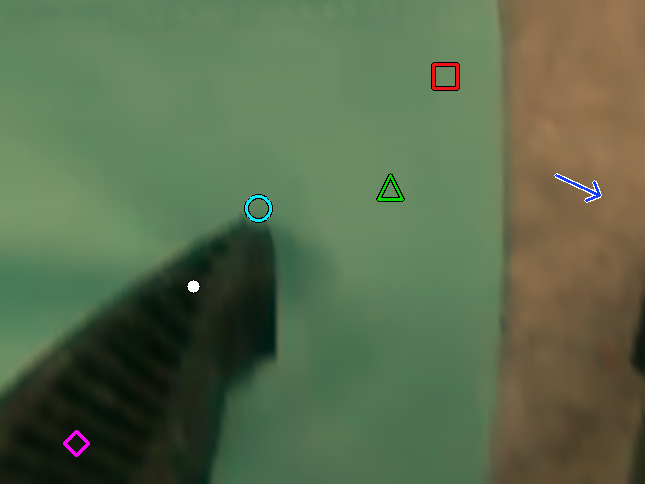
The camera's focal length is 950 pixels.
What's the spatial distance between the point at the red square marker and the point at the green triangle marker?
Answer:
approx. 0.6 in
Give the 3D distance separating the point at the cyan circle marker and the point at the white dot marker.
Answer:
approx. 0.6 in
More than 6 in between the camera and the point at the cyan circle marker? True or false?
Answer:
false
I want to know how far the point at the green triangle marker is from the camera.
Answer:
approx. 4.7 in
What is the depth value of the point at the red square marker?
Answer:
approx. 4.5 in
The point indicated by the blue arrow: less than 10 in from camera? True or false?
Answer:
true
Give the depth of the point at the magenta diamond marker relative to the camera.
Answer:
approx. 3.7 in
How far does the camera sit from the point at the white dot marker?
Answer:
approx. 4.3 in
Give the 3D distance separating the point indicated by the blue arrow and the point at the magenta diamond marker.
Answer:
approx. 2.7 in
